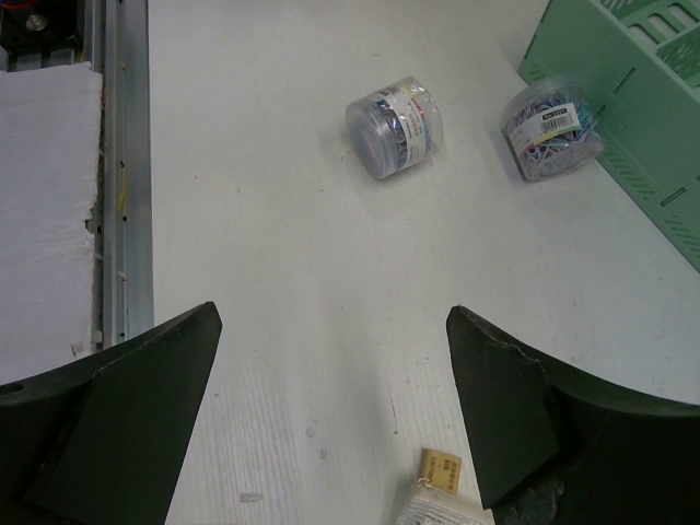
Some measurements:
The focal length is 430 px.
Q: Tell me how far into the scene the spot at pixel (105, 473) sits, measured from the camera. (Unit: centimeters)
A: 8.3 centimeters
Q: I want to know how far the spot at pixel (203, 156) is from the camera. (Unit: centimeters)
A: 34.8 centimeters
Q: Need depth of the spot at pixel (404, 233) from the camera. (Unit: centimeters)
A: 32.3 centimeters
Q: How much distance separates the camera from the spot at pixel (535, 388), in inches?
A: 3.2 inches
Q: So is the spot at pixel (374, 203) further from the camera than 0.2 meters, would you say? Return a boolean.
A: true
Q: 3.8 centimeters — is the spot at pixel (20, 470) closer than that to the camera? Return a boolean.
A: false
